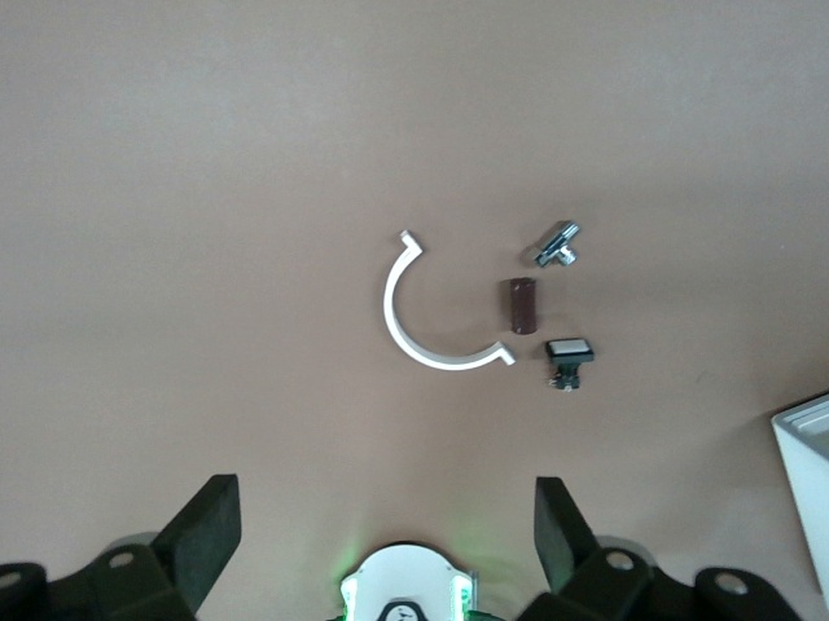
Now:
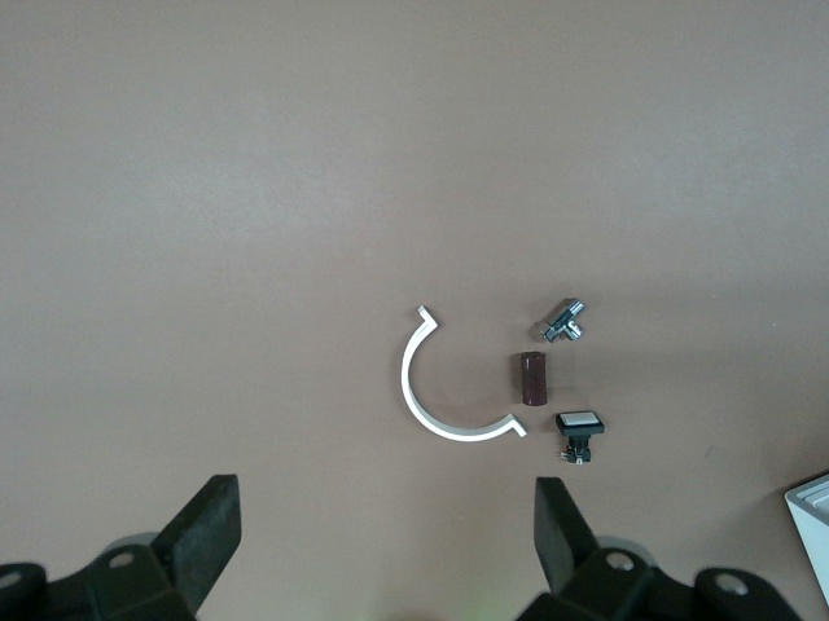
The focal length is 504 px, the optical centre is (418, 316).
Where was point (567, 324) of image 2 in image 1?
[560, 248]
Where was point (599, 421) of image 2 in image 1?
[589, 348]
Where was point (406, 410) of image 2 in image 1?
[390, 340]
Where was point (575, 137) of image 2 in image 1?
[577, 34]
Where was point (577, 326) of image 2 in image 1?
[570, 251]
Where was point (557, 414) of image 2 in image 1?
[547, 342]
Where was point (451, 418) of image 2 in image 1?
[437, 346]
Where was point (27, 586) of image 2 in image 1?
on the gripper
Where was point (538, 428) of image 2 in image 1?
[527, 356]
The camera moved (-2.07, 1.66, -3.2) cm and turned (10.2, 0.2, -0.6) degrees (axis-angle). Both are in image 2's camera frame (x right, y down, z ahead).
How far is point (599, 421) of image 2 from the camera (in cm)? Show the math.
Same point in image 1: (589, 348)
Lens distortion: small
Without the rotation = (589, 348) rotated by (-10.2, -0.2, 0.6) degrees = (591, 442)
Shift in y = 442 - 421 = 21 px
Pixels from centre = 442 - 316 = 126 px
Depth = (focal length · move down - pixels from centre · move ahead) / shift = (504 · 1.66 - 126 · (-3.2)) / 21 = (836.64 - (-403.2)) / 21 = 1239.84 / 21 = 59.0 cm
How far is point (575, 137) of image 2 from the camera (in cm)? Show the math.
Same point in image 1: (577, 34)
Lens distortion: small
Without the rotation = (577, 34) rotated by (-10.2, -0.2, 0.6) degrees = (565, 144)
Shift in x = 565 - 575 = -10 px
Pixels from centre = 565 - 418 = 147 px
Depth = (focal length · move right - pixels from centre · move ahead) / shift = (504 · (-2.07) - 147 · (-3.2)) / (-10) = (-1043.28 - (-470.4)) / (-10) = -572.88 / (-10) = 57.3 cm
